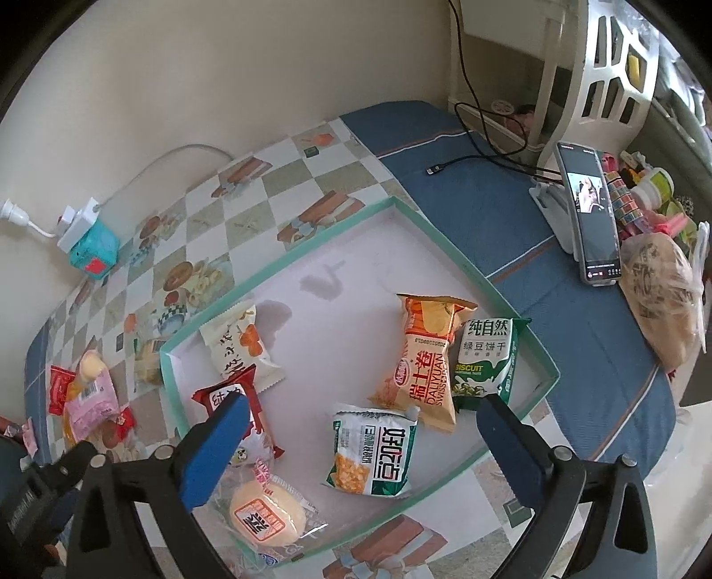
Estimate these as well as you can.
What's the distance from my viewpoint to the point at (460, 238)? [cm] 26.2
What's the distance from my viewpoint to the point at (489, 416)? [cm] 8.8
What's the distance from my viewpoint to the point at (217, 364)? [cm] 21.7
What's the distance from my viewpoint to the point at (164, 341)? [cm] 24.3
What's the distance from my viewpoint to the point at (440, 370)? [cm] 17.2
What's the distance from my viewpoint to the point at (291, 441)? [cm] 20.1
